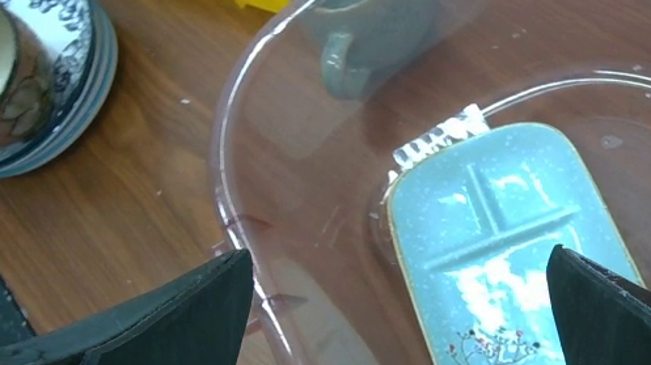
How far sideways must you move the gripper to be aligned with the blue-patterned plate near (x=481, y=212)?
a: left by 5.5cm
b: right by 5.5cm
=> b
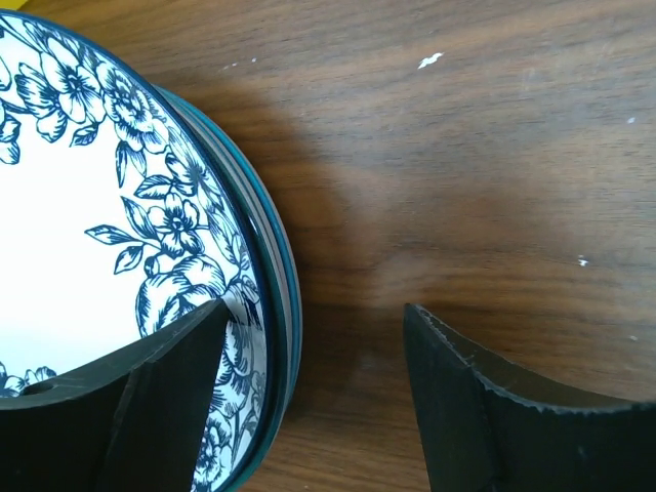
How far sideways must you move the gripper to be aligned with the blue-flowered plate near (x=126, y=233)?
a: right by 7.3cm
b: left by 7.3cm
=> b
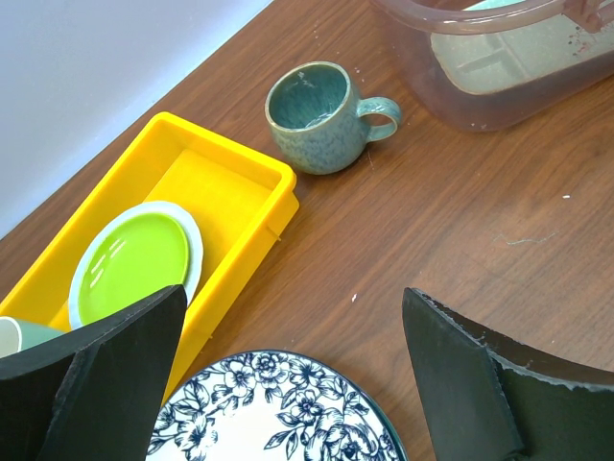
How far sideways must you move the gripper to be aligned with the floral plate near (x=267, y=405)?
a: left by 2.9cm
b: right by 2.9cm
=> a
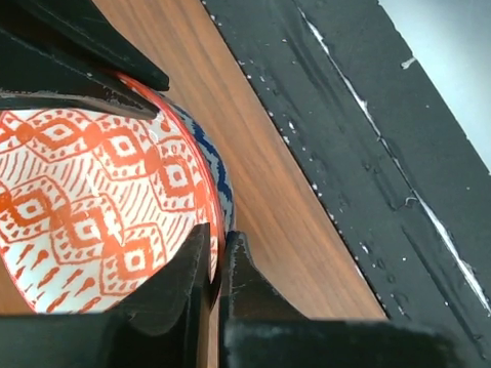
How far sideways must you move the gripper to be aligned with the bowl near (x=96, y=195)?
a: right by 6.2cm
b: left by 6.2cm
=> b
